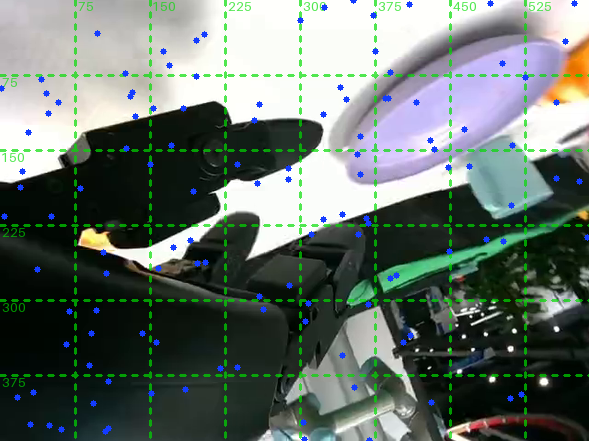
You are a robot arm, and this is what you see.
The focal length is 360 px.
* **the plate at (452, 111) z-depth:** 34.9 centimeters
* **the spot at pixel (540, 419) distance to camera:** 403.2 centimeters
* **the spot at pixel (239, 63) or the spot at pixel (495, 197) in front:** the spot at pixel (239, 63)
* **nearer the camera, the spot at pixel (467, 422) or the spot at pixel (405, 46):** the spot at pixel (405, 46)
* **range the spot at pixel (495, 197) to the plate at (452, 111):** 18.2 centimeters
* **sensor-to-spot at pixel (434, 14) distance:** 22.1 centimeters
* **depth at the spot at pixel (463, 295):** 432.5 centimeters
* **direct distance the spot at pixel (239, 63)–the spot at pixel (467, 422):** 553.4 centimeters
